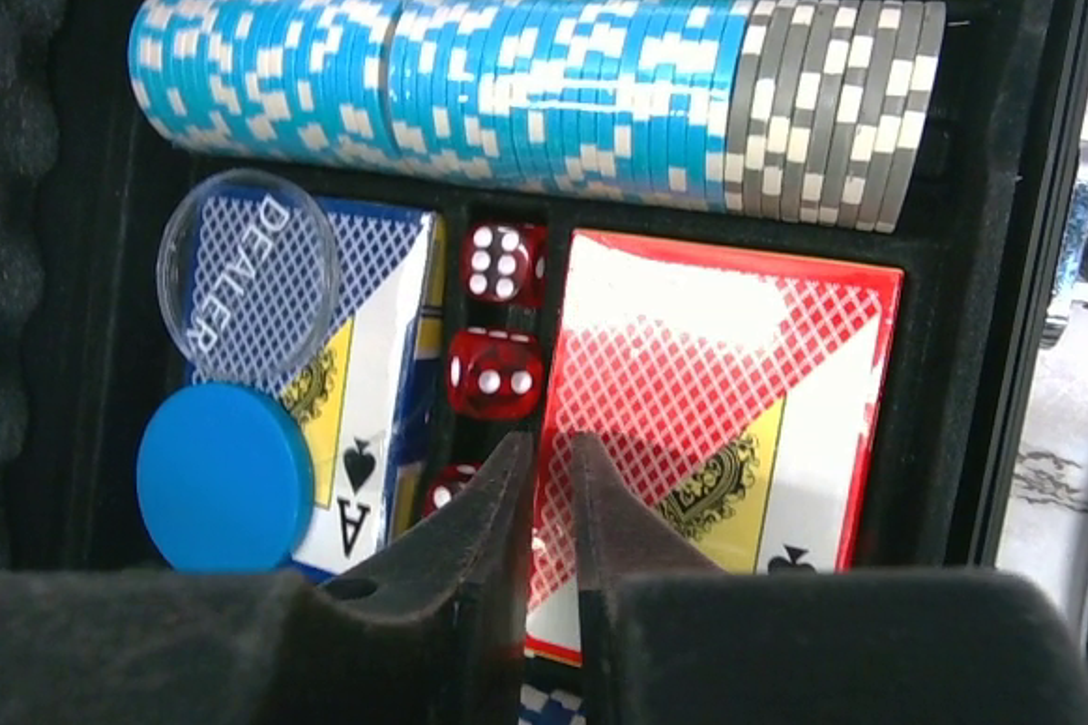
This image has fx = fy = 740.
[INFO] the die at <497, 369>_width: 0.8 inches
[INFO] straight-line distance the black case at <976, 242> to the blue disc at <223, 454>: 6.5 inches
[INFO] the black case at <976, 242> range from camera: 4.6 inches
